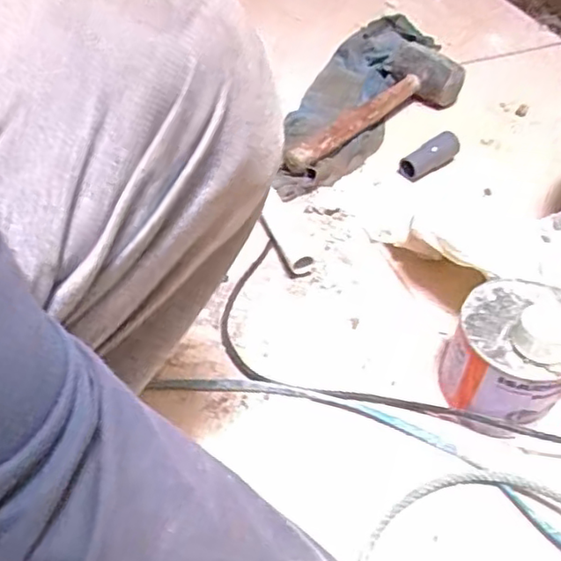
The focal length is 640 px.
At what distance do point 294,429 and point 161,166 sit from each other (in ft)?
1.134

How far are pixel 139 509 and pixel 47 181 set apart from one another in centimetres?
12.7

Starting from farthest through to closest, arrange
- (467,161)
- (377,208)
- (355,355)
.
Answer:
(467,161), (377,208), (355,355)

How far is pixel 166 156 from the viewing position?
0.777 ft

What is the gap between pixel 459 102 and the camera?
869 mm

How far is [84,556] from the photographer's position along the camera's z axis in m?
0.235

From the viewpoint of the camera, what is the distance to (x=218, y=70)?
23.4cm

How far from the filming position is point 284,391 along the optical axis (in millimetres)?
556

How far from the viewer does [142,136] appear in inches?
9.03

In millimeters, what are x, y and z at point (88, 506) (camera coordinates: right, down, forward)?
(-71, 84, 235)

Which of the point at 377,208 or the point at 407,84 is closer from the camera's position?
the point at 377,208

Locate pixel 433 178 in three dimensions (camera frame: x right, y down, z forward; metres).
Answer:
(0.186, -0.124, 0.773)

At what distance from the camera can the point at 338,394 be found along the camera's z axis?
21.83 inches

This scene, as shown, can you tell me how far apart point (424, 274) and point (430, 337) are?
0.279ft

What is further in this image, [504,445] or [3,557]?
[504,445]

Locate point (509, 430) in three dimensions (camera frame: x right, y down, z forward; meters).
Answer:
(0.186, 0.122, 0.515)

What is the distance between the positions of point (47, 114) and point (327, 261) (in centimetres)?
46.2

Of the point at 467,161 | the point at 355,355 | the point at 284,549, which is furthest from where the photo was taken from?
the point at 467,161

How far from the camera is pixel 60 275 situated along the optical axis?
247 millimetres

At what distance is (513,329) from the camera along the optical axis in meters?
0.496

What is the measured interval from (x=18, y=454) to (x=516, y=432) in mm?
422

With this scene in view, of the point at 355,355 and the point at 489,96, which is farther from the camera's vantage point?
the point at 489,96

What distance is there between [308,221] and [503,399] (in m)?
0.297
